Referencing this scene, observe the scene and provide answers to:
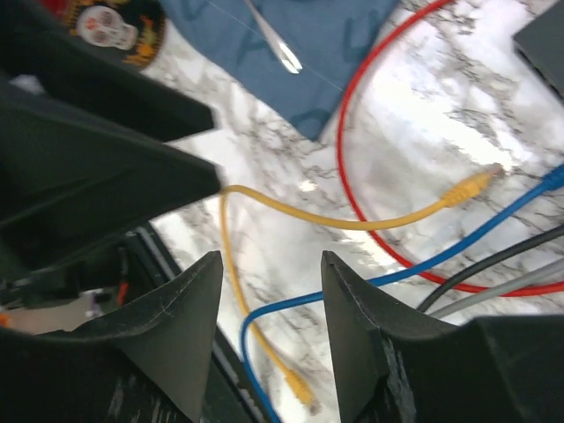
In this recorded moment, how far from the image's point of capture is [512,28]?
22.6 cm

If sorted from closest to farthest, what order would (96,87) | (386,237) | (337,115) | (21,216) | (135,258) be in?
(21,216), (96,87), (386,237), (337,115), (135,258)

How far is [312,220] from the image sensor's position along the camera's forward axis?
0.29 m

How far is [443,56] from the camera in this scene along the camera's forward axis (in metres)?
0.25

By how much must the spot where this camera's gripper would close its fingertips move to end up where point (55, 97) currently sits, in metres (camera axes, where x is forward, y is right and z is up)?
(0.023, -0.109, 0.078)

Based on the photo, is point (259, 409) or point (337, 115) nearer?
point (337, 115)

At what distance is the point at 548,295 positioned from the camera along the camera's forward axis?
0.713ft

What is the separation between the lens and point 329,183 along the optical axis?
11.89 inches

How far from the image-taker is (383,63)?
10.76 inches

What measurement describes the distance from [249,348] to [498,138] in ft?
0.95

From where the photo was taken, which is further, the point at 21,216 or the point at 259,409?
the point at 259,409

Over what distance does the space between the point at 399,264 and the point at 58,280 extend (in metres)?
0.35

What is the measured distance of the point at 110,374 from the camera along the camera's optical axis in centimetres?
5.5

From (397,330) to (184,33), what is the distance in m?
0.41

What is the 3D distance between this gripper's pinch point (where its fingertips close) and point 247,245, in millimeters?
209

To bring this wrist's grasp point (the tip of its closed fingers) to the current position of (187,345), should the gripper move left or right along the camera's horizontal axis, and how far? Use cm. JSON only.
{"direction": "left", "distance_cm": 2.1}

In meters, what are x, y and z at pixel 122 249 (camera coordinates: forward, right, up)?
(0.456, -0.214, -0.048)

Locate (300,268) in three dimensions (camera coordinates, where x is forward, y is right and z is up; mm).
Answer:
(319, 15, -51)

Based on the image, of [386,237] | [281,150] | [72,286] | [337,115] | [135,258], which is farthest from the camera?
[135,258]

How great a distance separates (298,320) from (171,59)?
33.6 cm

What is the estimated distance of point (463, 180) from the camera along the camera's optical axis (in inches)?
9.43

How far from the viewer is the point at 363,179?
0.28m

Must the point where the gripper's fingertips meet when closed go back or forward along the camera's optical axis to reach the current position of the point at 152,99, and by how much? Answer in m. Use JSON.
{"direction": "forward", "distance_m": 0.036}

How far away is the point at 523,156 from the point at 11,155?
27.2 centimetres

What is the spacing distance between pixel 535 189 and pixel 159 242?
38.7 centimetres

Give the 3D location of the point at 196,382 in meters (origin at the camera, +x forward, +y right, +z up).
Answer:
(0.103, -0.026, -0.051)

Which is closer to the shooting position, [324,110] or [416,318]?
[416,318]
